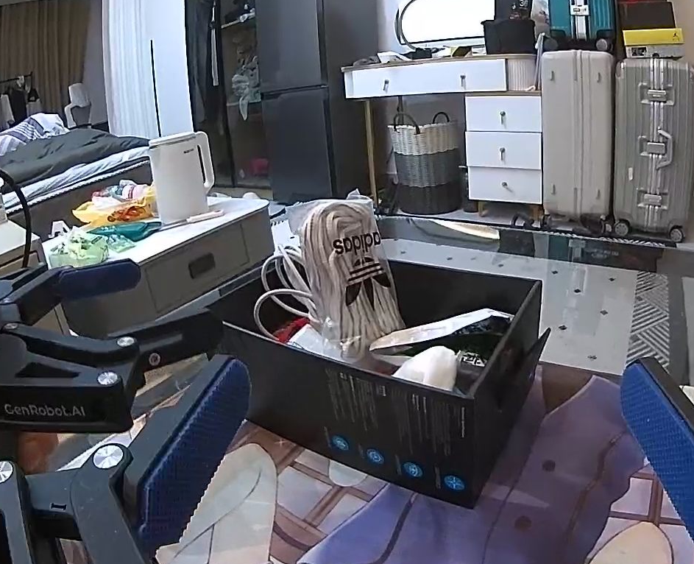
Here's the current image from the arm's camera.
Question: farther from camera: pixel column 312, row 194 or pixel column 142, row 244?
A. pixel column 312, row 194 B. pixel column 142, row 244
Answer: A. pixel column 312, row 194

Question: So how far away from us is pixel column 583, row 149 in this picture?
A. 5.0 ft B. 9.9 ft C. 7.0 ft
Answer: A. 5.0 ft

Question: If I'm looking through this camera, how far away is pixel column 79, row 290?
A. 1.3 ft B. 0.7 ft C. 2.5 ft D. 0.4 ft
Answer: B. 0.7 ft

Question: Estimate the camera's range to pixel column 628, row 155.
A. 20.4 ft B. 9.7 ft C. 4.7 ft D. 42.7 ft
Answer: C. 4.7 ft

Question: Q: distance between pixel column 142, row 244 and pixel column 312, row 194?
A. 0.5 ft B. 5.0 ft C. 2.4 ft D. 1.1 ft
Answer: B. 5.0 ft

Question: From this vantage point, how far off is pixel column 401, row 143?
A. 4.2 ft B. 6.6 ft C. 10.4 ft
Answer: B. 6.6 ft

